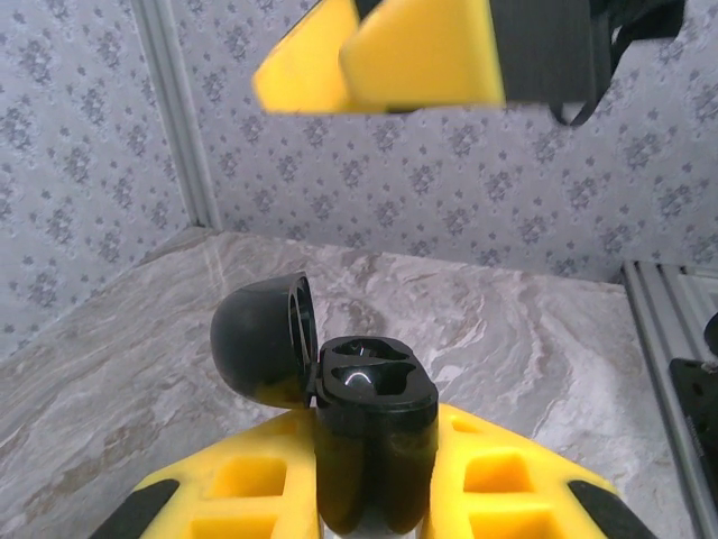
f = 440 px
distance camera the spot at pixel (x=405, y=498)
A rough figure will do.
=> It's roughly 7 cm from the lens.
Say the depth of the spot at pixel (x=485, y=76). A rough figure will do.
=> 10 cm, roughly.
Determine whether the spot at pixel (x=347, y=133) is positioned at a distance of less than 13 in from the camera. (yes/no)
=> no
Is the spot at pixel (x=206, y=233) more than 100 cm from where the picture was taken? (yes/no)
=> no
